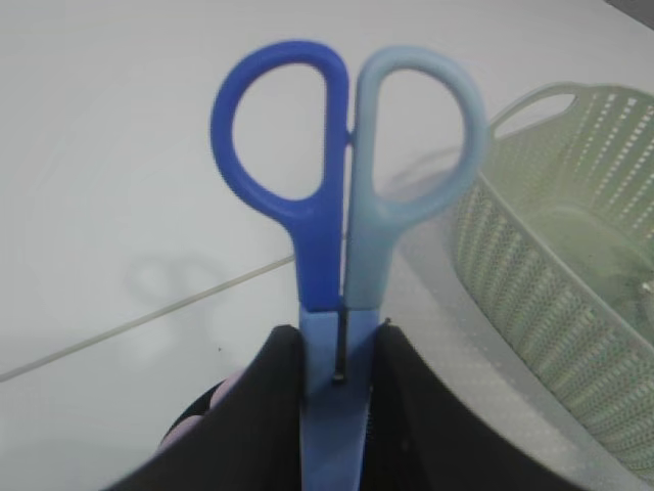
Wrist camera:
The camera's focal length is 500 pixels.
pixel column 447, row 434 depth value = 7.5 cm
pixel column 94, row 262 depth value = 30.4 cm
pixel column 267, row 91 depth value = 42.7 cm
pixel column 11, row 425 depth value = 24.2 cm
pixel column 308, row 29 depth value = 49.6 cm
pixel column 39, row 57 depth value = 43.0 cm
